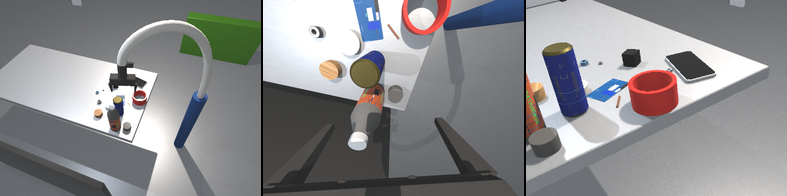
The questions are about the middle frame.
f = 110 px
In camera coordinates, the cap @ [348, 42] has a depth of 264 mm.
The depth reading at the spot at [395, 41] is 279 mm.
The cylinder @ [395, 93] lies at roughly 322 mm from the camera.
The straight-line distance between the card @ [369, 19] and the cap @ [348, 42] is 72 mm.
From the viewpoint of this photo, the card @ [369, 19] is 255 mm away.
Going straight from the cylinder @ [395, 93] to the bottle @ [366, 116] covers 142 mm.
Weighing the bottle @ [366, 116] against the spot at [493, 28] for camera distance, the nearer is the bottle @ [366, 116].
